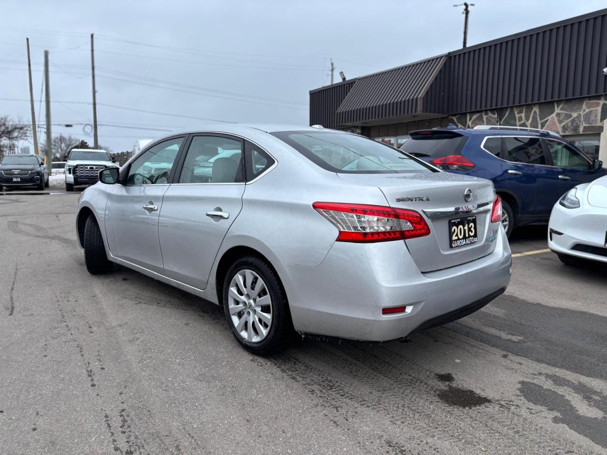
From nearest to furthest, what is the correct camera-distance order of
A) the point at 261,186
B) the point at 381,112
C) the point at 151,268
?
1. the point at 261,186
2. the point at 151,268
3. the point at 381,112

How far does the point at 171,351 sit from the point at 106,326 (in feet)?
2.60

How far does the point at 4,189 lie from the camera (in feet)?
66.2

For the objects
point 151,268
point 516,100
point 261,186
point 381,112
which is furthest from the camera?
point 381,112

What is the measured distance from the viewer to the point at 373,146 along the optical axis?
12.9ft

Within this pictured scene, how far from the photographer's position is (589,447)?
2305 mm

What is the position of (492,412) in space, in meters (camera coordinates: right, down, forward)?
(1.03, 1.00, 2.63)

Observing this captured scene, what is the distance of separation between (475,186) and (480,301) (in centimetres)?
74

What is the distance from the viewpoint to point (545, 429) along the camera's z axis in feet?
8.08

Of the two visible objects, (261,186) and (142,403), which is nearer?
(142,403)

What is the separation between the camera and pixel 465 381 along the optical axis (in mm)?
2986

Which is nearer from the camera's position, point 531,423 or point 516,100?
point 531,423

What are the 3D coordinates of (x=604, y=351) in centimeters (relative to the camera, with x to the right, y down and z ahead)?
(216, 89, 347)

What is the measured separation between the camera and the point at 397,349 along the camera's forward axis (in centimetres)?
348

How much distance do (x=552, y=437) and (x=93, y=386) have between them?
2.53m

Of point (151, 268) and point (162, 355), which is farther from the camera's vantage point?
point (151, 268)

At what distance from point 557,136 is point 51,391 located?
786cm

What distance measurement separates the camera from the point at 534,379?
3.02 metres

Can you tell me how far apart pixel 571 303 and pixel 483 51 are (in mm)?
11325

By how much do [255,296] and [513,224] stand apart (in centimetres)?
538

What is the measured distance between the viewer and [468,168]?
674 cm

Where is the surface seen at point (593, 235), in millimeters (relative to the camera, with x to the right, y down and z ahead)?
(3016, 82, 5047)

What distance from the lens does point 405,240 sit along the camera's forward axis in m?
2.67
